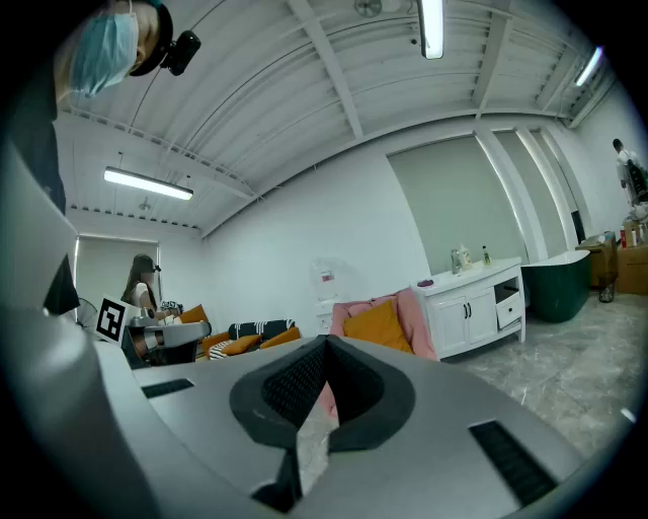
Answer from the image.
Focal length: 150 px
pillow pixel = (376, 324)
